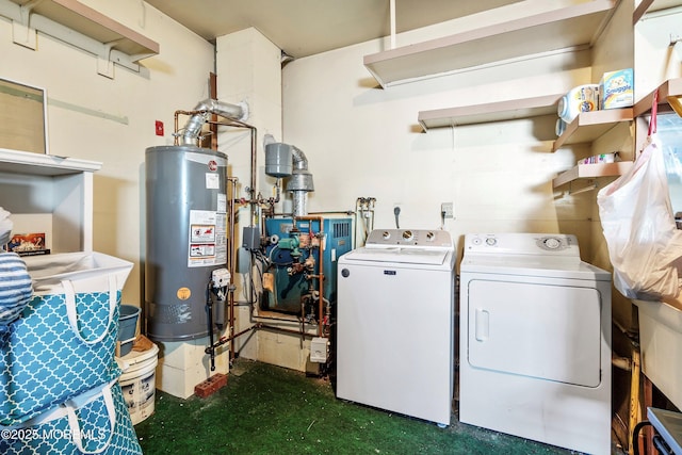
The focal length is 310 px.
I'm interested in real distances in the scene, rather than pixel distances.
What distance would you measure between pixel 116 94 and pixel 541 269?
293cm

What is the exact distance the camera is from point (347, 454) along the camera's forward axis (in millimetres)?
1611

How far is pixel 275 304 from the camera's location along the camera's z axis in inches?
101

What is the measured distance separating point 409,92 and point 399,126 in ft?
0.95

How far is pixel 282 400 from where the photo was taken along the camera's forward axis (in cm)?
207

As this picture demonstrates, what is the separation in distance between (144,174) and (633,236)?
2919 millimetres

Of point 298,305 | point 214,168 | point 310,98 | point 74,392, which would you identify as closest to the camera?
point 74,392

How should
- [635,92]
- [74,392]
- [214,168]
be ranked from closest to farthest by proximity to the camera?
[74,392] < [635,92] < [214,168]

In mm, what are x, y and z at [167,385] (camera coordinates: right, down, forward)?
(-1190, 1084, 2109)

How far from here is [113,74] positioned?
2.12 meters

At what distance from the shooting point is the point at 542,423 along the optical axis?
166cm

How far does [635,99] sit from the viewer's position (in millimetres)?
1428

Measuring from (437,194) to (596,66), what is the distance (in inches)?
50.1

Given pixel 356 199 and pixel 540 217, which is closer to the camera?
pixel 540 217

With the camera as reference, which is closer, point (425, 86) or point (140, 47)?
point (140, 47)

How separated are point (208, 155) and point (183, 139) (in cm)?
32

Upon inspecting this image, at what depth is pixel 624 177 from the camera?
1.29 meters

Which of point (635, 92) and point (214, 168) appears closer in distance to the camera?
point (635, 92)

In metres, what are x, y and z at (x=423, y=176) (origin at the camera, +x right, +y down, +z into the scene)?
(0.69, -0.43, 2.56)

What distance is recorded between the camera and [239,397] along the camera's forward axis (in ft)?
6.84

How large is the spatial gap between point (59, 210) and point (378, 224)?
216cm

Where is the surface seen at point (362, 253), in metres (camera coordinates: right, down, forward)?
(0.15, 0.18, 2.14)

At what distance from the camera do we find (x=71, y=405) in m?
1.10
